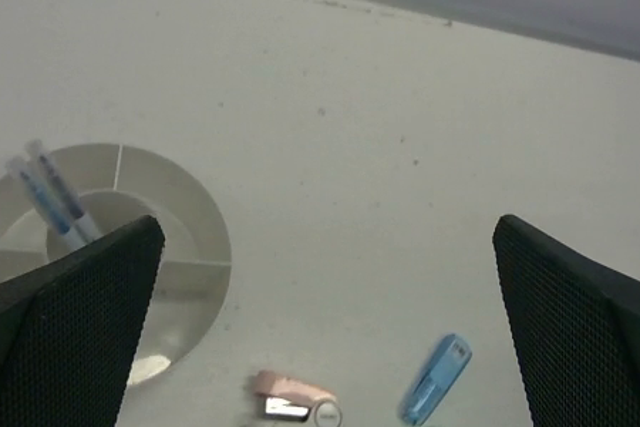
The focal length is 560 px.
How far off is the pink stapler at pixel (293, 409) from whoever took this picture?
Around 39 cm.
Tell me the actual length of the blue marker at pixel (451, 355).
Around 9 cm long.
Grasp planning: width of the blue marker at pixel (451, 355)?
I'd put it at 3 cm.
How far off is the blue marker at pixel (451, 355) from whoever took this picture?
Estimated at 46 cm.
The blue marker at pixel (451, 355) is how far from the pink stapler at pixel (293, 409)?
Roughly 15 cm.
